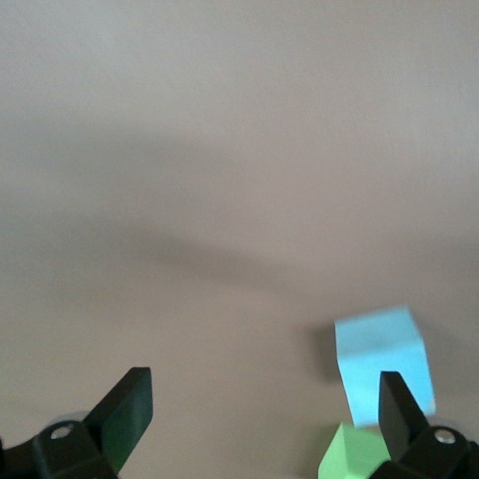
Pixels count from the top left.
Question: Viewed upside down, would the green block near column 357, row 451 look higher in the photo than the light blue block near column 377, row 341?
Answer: yes

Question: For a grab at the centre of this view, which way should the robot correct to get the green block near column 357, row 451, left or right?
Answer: right

